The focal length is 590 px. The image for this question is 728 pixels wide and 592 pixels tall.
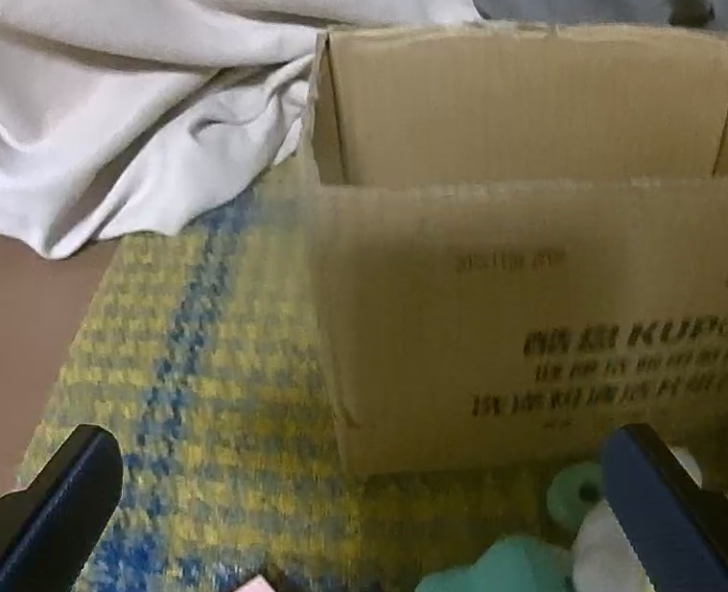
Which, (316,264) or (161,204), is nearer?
(316,264)

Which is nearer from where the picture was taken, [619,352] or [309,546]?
[619,352]

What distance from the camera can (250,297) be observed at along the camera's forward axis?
0.351 meters

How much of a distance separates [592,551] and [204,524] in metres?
0.166

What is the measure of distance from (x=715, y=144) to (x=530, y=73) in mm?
124

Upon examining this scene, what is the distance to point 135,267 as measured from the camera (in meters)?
0.381

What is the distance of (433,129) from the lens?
0.956 ft

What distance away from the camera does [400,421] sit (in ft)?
0.732

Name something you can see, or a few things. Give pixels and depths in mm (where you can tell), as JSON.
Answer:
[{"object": "open cardboard box", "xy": [598, 300], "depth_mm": 178}, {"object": "teal ring", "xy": [575, 491]}, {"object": "yellow-and-blue checked mat", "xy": [196, 377], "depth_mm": 308}]

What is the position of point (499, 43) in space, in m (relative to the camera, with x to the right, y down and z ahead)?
(0.066, -0.122, 0.261)

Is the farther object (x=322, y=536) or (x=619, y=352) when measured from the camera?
(x=322, y=536)

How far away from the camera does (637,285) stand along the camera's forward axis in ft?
0.568

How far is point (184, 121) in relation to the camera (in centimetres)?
39.7

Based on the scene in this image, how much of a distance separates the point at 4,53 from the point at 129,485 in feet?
0.922

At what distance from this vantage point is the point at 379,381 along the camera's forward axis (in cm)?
20.6

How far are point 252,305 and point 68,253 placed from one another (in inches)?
6.47

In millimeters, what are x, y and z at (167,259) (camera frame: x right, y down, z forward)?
(-134, -24, 385)

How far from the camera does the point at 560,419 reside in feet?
0.737
